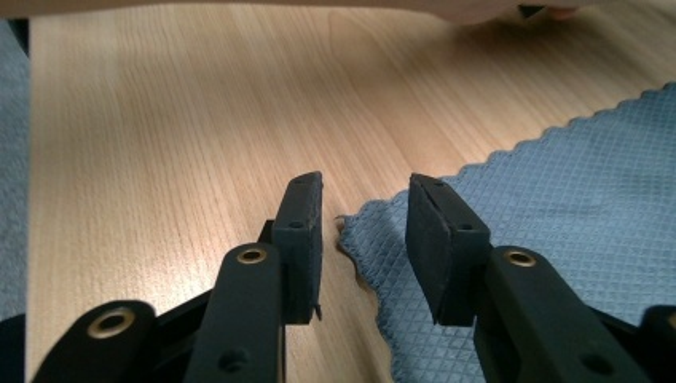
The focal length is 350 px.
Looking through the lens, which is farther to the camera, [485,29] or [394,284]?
[485,29]

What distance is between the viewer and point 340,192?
0.123m

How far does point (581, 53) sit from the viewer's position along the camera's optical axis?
16.4cm

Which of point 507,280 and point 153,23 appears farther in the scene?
point 153,23

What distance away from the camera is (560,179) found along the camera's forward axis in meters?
0.127

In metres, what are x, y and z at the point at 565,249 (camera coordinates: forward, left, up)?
(0.113, -0.075, -0.019)

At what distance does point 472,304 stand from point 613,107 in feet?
0.427

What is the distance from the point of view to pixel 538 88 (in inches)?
5.98

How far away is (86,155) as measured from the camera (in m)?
0.128

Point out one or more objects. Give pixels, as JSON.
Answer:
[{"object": "blue-grey cloth", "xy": [510, 240]}]

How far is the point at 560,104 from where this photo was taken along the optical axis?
14.7 centimetres

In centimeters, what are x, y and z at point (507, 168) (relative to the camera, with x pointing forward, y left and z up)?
(12.9, -6.4, 0.9)

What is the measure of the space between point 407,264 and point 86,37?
17.7 cm

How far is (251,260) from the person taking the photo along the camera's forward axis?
0.067 metres

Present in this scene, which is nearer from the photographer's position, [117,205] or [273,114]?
[117,205]

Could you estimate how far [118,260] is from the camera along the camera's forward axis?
109 mm

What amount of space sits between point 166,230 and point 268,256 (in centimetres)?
6.3

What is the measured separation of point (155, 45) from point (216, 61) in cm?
3.1
